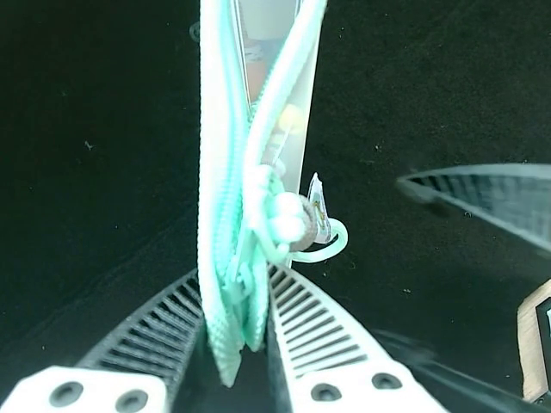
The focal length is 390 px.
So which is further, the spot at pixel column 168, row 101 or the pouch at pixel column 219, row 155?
the spot at pixel column 168, row 101

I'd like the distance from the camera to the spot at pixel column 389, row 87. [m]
0.302 m

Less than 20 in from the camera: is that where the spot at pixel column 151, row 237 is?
yes

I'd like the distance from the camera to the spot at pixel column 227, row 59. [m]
0.106 m

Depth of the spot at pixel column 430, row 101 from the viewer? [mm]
296 mm

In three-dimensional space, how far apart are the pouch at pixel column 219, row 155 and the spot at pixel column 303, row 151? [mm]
208 mm

